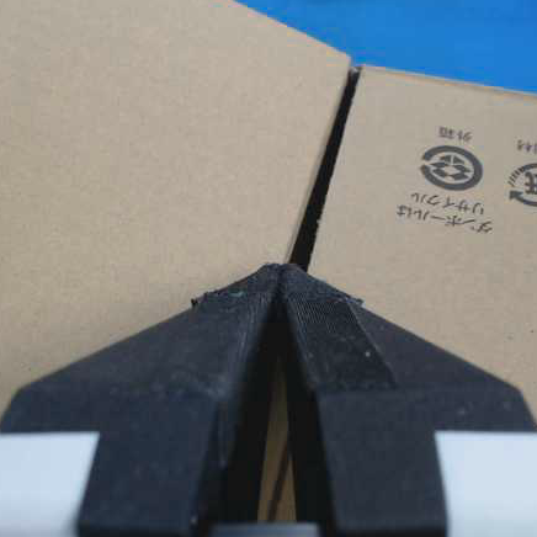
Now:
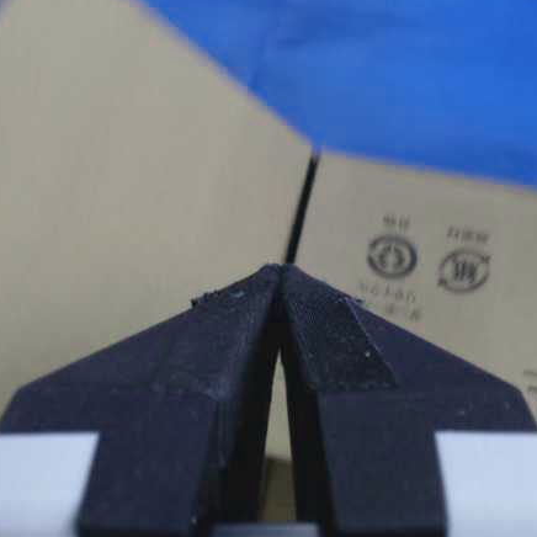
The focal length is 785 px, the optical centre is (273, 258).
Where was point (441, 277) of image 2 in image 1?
[513, 189]
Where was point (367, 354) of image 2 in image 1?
on the gripper
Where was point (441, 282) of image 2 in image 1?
[513, 194]
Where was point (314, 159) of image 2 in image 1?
[355, 73]
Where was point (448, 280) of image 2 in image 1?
[522, 192]
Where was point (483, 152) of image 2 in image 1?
hidden
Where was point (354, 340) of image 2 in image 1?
on the gripper
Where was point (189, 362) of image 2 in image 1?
on the gripper
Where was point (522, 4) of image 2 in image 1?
out of view
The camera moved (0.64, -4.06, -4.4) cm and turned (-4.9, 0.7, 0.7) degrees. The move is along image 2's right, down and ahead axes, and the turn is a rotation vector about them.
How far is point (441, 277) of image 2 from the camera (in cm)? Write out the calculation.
In image 1: (513, 189)
Lens distortion: small
Without the rotation = (513, 189) rotated by (4.9, -0.7, -0.7) degrees = (504, 118)
Shift in y = 118 − 277 = -159 px
Pixels from centre = 118 − 258 = -140 px
Depth = (focal length × move down − pixels from centre × move ahead) / shift = (785 × (-4.06) − (-140) × (-4.4)) / (-159) = (-3187.1 − 616) / (-159) = -3803.1 / (-159) = 23.9 cm
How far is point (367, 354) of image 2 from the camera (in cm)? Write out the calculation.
In image 1: it moves with the camera, so can't triangulate
Depth ≈ 9.4 cm
